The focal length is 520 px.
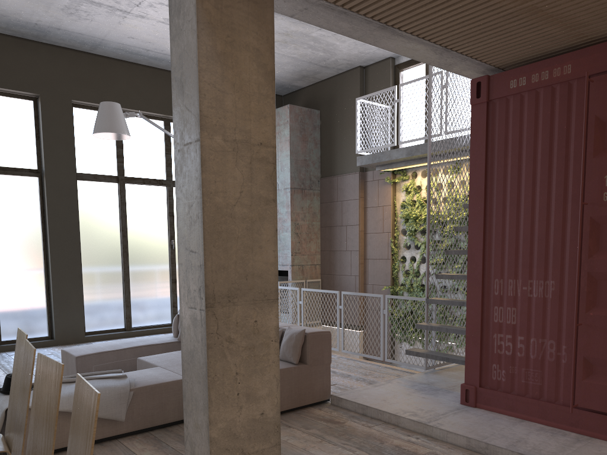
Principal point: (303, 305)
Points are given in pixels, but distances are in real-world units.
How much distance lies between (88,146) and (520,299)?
26.5 feet

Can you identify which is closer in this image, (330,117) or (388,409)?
(388,409)

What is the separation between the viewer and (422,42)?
4.07 m

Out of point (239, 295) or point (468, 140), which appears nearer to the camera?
point (239, 295)

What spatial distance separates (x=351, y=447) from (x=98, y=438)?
2162mm

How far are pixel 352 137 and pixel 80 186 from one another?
5.18 m

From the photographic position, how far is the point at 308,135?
10730 millimetres

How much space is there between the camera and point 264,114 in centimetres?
315

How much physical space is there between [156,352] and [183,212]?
4006mm

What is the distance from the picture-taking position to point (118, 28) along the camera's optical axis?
26.7 feet

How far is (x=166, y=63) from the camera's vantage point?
9681mm

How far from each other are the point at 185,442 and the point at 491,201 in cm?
342

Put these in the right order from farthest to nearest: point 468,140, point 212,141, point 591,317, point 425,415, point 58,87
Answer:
1. point 58,87
2. point 468,140
3. point 425,415
4. point 591,317
5. point 212,141

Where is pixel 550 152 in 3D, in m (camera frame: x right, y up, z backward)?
(2.07, 1.28, -4.34)

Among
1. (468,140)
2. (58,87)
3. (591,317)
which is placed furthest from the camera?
(58,87)

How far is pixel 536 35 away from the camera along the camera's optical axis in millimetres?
3979

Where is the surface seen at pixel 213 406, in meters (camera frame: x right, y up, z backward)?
(-0.54, -0.59, -3.08)

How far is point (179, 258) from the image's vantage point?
3203 mm

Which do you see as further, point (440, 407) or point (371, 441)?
point (440, 407)

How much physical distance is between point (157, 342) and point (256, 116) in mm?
4387

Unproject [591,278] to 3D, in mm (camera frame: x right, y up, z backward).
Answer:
(2292, 220, -4141)

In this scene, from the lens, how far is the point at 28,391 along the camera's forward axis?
8.27 ft

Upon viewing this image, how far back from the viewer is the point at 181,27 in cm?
296
